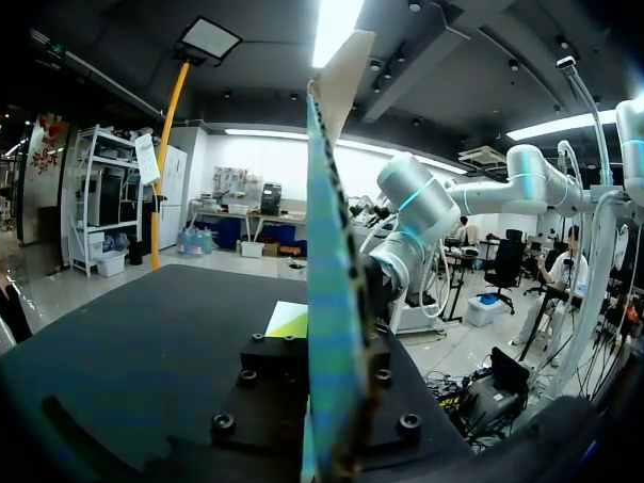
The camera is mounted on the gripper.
Find the distance between point (496, 277) and point (469, 235). Answer in m.

2.36 m

I'd like to know the distance between point (393, 118) and point (167, 157). Answer in m.

4.70 m

Work out how much farther point (393, 118) lies from the camera than point (496, 277) does. Answer in m.

1.94 m

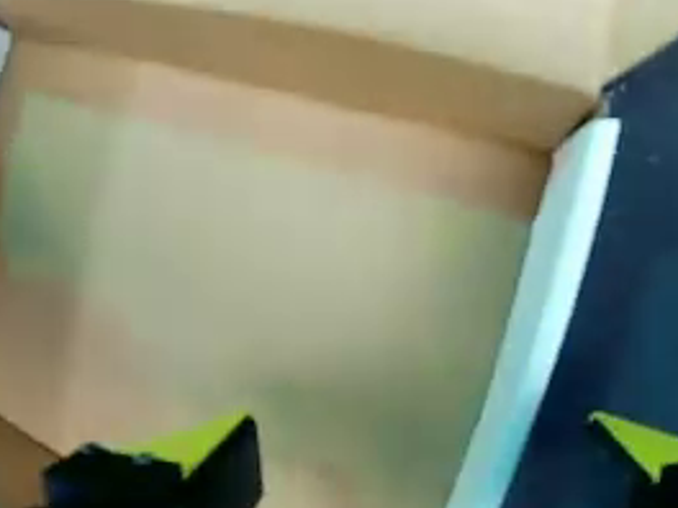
Find the distance between the box floor at (252, 255) and point (47, 252). Answer in m.

0.07 m

I'd like to know the distance between point (37, 432) and point (538, 203). Answer in m.

0.18 m

